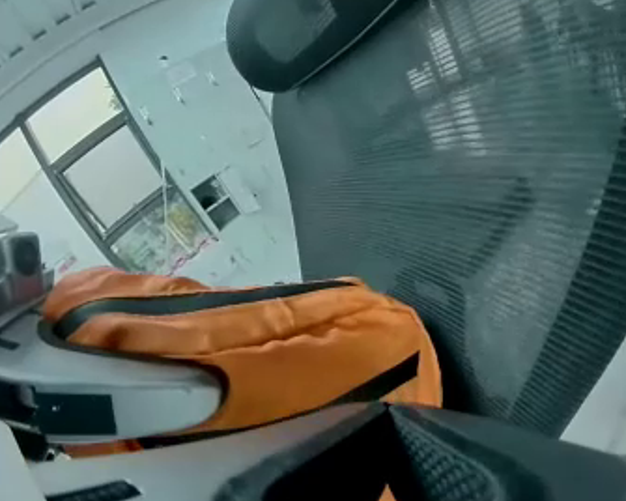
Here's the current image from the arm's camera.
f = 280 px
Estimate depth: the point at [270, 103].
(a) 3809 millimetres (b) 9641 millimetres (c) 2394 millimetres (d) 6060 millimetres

c

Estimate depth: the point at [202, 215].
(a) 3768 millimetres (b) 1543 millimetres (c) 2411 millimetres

c

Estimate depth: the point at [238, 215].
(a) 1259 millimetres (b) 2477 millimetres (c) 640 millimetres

b

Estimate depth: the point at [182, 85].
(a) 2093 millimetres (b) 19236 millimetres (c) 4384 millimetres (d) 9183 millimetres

a

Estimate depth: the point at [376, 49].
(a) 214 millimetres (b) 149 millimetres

a

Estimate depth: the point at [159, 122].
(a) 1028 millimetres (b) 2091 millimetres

b

